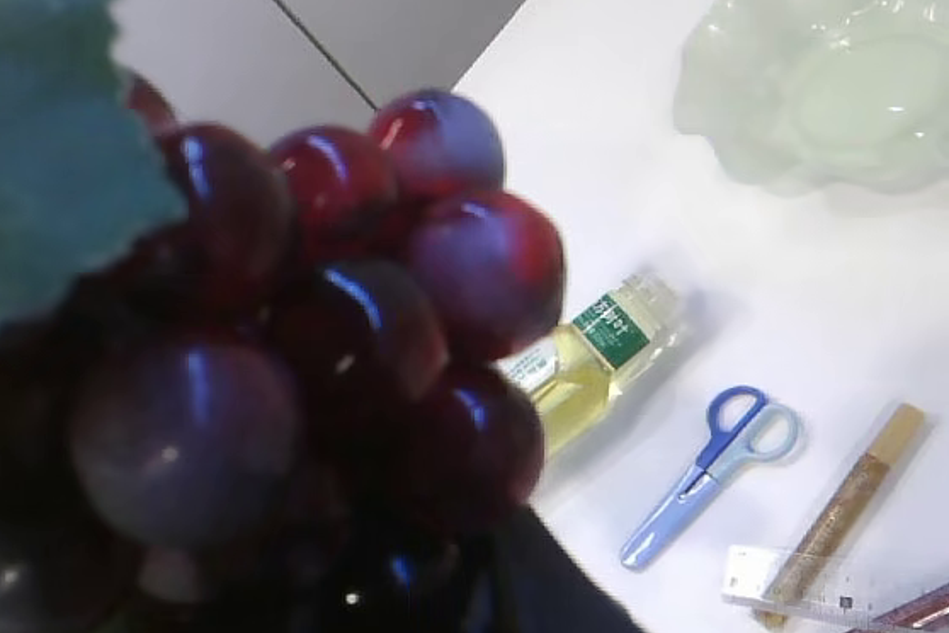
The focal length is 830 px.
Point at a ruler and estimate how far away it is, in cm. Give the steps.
Pixel: (851, 593)
Opposite edges: (835, 623), (841, 560)
Apparent size = √((841 - 835)² + (623 - 560)²) = 63 px
Actual size ≈ 3.0 cm
Depth = focal length × actual size / apparent size = 830 × 3.0 / 63 = 39.5 cm
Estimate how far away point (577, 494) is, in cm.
51.6
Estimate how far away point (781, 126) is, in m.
0.56
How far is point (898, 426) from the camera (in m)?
0.41
